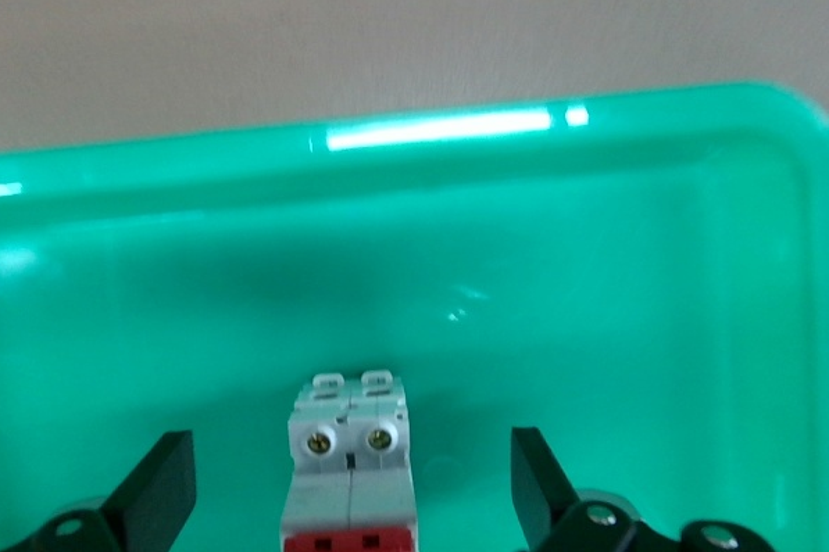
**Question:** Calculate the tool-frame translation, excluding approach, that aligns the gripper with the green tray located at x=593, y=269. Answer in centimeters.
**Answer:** right 8.7 centimeters, up 4.6 centimeters

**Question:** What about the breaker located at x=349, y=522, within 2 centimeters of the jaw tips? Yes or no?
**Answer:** no

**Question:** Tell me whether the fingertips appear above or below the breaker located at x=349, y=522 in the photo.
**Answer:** above

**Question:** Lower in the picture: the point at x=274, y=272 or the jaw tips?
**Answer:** the jaw tips

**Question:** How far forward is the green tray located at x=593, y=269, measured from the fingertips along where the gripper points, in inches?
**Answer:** roughly 1.5 inches

